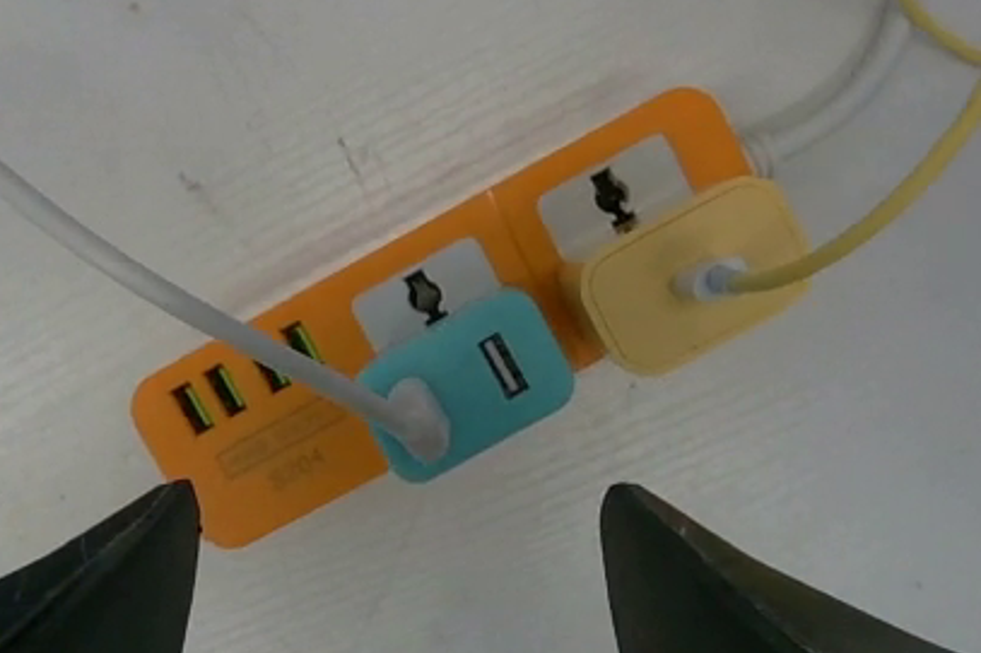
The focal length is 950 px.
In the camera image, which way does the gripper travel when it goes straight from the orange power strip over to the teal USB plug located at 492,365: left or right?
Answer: right
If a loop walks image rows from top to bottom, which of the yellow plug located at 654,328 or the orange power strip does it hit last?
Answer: the orange power strip
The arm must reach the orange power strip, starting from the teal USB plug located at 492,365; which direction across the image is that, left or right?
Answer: left
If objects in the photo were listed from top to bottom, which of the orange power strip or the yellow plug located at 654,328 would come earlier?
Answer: the yellow plug
